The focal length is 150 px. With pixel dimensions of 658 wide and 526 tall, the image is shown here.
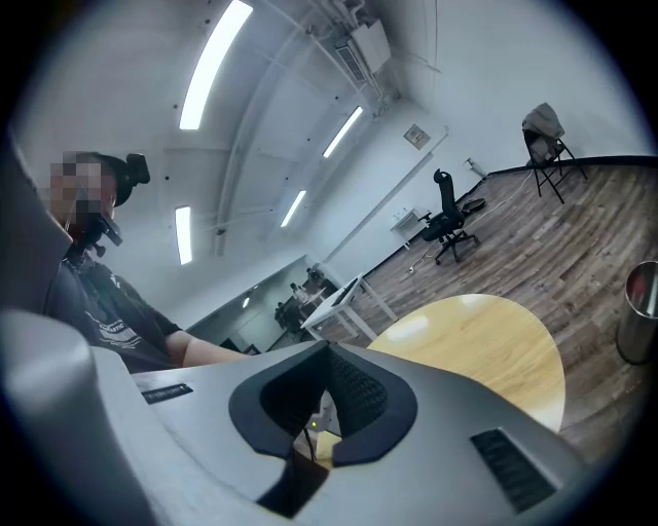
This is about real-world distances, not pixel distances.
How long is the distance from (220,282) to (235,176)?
2.962 m

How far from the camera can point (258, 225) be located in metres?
4.628

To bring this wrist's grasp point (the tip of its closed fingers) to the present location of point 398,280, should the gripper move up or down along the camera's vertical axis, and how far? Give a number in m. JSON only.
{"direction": "down", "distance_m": 0.353}

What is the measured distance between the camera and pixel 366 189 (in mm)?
4685

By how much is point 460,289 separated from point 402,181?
12.702 feet

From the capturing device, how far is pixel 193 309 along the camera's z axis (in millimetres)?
3190

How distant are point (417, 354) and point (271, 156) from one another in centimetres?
413.8

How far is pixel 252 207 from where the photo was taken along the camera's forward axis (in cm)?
387.0

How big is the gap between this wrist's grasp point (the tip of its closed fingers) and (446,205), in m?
2.751

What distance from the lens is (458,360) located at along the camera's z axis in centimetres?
27.4

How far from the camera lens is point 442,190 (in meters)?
2.003

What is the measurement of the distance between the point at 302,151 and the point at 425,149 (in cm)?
346.5

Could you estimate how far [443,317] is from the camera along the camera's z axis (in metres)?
0.425

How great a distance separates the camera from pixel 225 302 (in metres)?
3.849

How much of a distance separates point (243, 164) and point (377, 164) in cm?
379.0

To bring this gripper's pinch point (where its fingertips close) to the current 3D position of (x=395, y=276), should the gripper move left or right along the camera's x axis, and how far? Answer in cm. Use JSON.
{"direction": "right", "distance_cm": 160.3}

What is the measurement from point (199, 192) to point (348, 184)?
13.961 feet

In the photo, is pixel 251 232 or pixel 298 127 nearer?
pixel 298 127

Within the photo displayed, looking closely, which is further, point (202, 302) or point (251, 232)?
point (251, 232)

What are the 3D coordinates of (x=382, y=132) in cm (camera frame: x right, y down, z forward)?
(166.2, -395.3, 372.5)

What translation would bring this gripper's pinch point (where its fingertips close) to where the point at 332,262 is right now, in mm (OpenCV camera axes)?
(196, -44, 6341)

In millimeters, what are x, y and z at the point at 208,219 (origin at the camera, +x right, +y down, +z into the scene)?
(-2790, -1002, 3012)

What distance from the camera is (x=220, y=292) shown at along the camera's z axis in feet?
12.714

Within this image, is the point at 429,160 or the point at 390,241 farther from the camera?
the point at 390,241

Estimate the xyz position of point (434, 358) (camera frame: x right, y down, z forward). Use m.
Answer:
(0.294, 0.265, 0.338)
